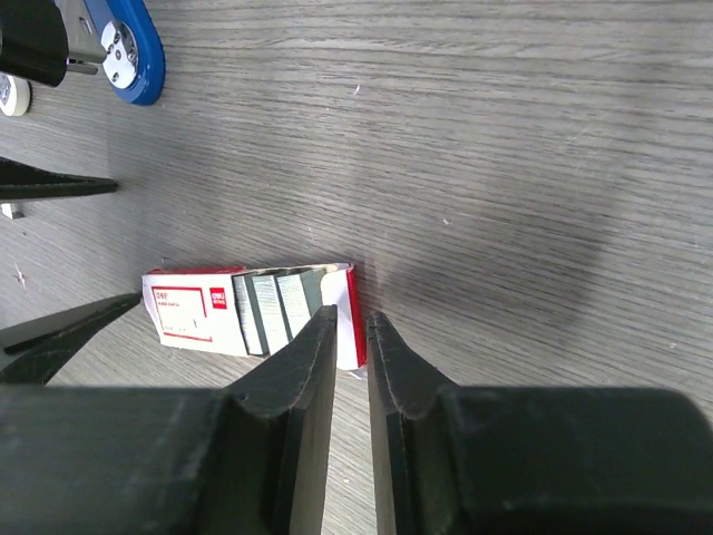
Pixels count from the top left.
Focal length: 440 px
The depth of point (675, 337) is 11.3 cm.
From the viewpoint of this photo, point (584, 104) is 11.2 cm away.
Relative to the camera, point (557, 44) sits at a depth of 11.2 cm.
Measured from the camera, point (652, 181) is 10.7 cm away.
The depth offset of point (548, 266) relative to point (303, 484) is 5.9 cm.
The camera is separated from point (471, 313) by 14.2 cm.
